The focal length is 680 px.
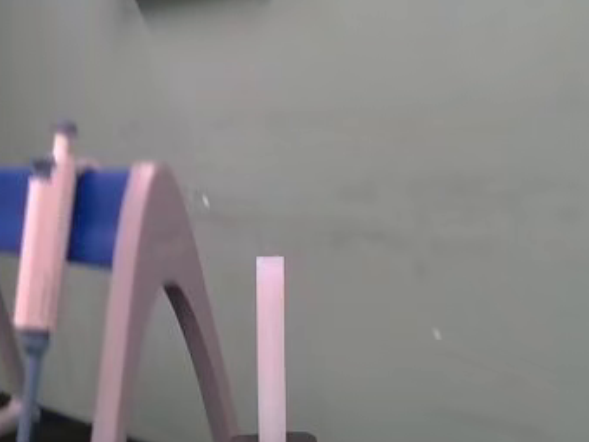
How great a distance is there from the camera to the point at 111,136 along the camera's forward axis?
970 mm

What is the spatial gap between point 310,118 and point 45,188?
1.317 ft

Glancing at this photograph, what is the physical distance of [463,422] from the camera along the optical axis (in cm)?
75.1

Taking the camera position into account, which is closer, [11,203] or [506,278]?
[11,203]

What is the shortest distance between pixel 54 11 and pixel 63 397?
0.625m

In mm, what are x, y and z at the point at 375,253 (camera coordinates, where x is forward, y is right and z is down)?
(775, 88, 37)

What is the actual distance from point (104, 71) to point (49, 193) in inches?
21.85

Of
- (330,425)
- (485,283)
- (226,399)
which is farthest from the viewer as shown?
(330,425)

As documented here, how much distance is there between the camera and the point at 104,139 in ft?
3.217

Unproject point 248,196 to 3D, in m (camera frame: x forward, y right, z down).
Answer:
(0.857, -0.059, -0.031)

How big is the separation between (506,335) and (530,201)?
0.454 ft

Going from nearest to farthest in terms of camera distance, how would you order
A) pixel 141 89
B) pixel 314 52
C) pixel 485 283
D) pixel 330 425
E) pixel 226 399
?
pixel 226 399 < pixel 485 283 < pixel 314 52 < pixel 330 425 < pixel 141 89

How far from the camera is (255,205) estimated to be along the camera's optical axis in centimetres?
85.2

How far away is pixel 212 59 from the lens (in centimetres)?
85.5

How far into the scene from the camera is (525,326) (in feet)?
2.296

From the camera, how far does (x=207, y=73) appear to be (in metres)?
0.861

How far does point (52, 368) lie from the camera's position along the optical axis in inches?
43.89

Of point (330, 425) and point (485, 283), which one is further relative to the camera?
point (330, 425)

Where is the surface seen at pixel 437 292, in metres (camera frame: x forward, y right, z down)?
(0.743, 0.150, 0.075)

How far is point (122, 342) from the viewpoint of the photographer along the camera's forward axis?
42.1cm

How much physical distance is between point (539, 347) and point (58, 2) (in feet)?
2.631

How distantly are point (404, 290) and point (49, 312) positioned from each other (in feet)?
1.383

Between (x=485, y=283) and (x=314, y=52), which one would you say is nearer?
(x=485, y=283)
